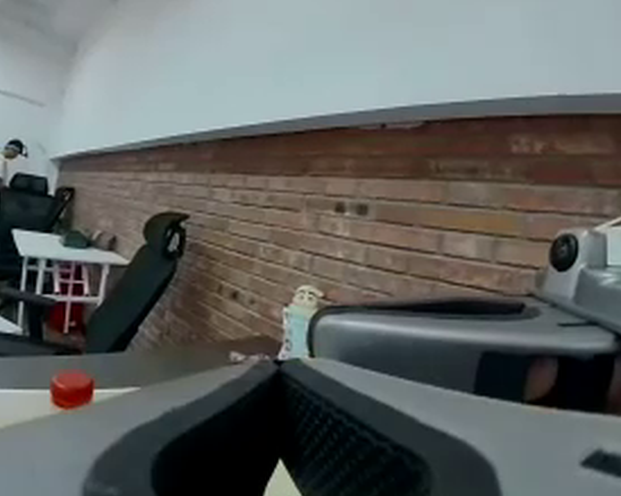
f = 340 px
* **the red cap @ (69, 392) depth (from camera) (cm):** 21.2
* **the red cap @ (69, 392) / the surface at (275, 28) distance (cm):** 116.8
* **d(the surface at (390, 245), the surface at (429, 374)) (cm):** 78.1
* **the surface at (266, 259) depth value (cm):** 114.9
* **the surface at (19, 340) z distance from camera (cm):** 106.2
